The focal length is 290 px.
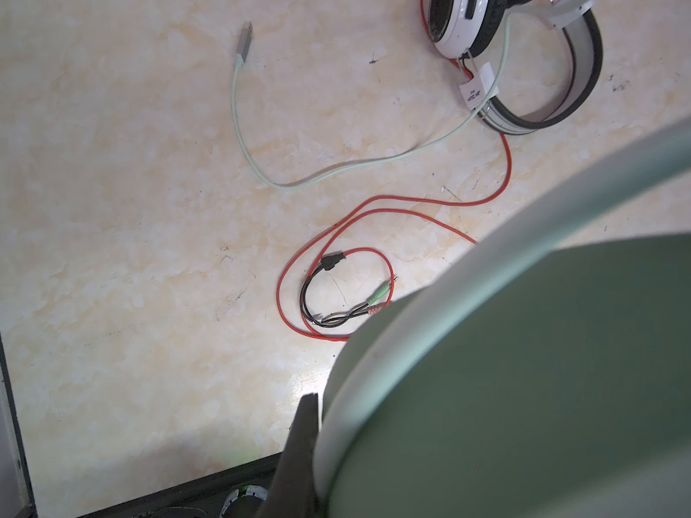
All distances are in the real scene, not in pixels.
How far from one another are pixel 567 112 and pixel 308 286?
1.206 ft

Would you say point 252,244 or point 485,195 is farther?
point 485,195

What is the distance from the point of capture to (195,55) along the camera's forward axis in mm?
351

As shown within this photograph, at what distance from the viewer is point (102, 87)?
0.338m

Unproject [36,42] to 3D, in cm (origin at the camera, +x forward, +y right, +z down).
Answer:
(33.1, -40.0, -26.1)

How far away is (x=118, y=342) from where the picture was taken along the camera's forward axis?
33.7 centimetres

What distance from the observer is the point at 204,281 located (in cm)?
34.8

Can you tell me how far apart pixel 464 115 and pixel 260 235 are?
0.300 metres

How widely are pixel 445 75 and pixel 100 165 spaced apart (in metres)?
0.457

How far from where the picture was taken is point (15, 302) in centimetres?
32.5

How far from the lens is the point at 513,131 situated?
37.4cm

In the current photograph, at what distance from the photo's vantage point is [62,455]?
1.081 feet

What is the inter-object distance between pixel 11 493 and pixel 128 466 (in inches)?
7.40

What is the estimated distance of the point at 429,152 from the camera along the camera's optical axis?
14.90 inches

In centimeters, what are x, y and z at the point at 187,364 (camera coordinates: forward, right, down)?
(34.5, -19.5, 12.0)

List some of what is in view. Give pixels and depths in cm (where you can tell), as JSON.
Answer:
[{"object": "mint-green headset", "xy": [531, 380]}, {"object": "white-and-black headset", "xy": [464, 32], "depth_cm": 31.6}]

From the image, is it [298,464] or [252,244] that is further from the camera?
[252,244]
